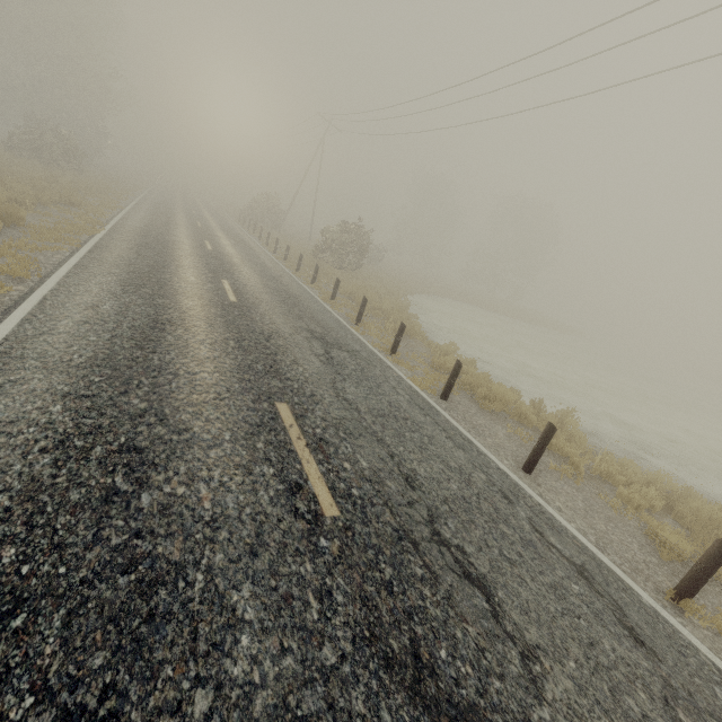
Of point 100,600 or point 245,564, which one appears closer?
point 100,600

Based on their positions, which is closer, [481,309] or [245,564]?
[245,564]

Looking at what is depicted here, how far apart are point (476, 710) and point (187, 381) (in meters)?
4.81

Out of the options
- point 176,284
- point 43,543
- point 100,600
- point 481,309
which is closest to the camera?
point 100,600

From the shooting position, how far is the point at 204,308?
8.39 meters

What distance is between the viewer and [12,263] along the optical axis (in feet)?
25.6

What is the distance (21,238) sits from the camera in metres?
9.12

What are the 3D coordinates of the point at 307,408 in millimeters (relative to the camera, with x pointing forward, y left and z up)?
(5629, 836, -748)

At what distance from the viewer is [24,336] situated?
515cm

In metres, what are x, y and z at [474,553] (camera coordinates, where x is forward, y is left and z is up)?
(3.94, -1.24, -2.10)

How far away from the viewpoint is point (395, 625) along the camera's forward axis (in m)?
2.89

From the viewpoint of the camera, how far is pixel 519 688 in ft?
9.05

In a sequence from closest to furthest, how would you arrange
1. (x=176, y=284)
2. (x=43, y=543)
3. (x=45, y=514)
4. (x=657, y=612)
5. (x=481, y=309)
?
1. (x=43, y=543)
2. (x=45, y=514)
3. (x=657, y=612)
4. (x=176, y=284)
5. (x=481, y=309)

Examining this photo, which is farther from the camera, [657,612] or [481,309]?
[481,309]

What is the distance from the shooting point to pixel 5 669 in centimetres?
200

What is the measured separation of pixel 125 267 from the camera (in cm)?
950

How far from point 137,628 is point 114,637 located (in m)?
0.12

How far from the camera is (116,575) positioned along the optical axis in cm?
260

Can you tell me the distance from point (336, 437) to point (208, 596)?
2.70 metres

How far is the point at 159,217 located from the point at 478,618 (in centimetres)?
2304

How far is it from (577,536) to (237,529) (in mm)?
4595
